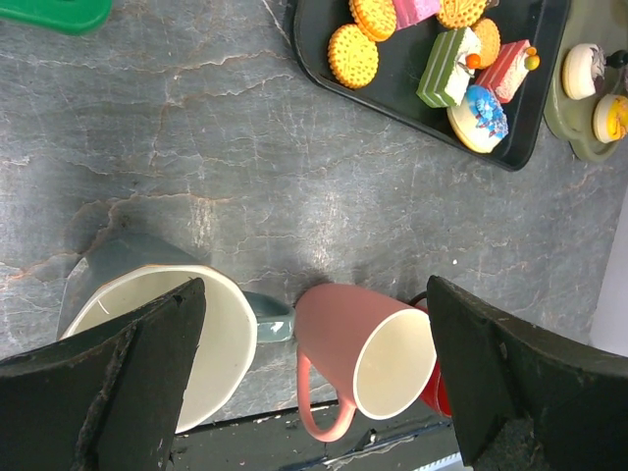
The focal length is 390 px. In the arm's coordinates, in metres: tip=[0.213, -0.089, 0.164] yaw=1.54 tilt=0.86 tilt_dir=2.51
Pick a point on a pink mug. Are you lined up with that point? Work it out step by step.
Pink mug: at (367, 340)
Going straight down, the gripper lands at: (197, 230)
Offset right in the image ~ 0.076 m
Offset up in the image ~ -0.065 m
Image right, in the arm's axes = (cos(yaw), sin(yaw)) = (cos(1.54), sin(1.54)) = (0.031, 1.000)
Image up, in the arm's axes = (-sin(yaw), cos(yaw)) = (-1.000, 0.031)
Move = offset right * image right + offset up * image up = 0.076 * (0.031, 1.000) + (-0.065) * (-1.000, 0.031) = (0.067, 0.074) m
New position = tip + move = (0.213, -0.089) + (0.067, 0.074) = (0.280, -0.015) m
Distance to move = sqrt(0.067**2 + 0.074**2) = 0.100 m
Lined up (within 0.02 m)? 0.100 >= 0.02, so no
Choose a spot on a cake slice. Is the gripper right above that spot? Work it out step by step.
Cake slice: at (445, 78)
Going straight down, the gripper lands at: (197, 230)
Offset right in the image ~ 0.219 m
Offset up in the image ~ 0.125 m
Image right, in the arm's axes = (cos(yaw), sin(yaw)) = (cos(1.54), sin(1.54)) = (0.031, 1.000)
Image up, in the arm's axes = (-sin(yaw), cos(yaw)) = (-1.000, 0.031)
Move = offset right * image right + offset up * image up = 0.219 * (0.031, 1.000) + 0.125 * (-1.000, 0.031) = (-0.118, 0.223) m
New position = tip + move = (0.213, -0.089) + (-0.118, 0.223) = (0.095, 0.134) m
Distance to move = sqrt((-0.118)**2 + 0.223**2) = 0.252 m
Lined up (within 0.02 m)? 0.252 >= 0.02, so no
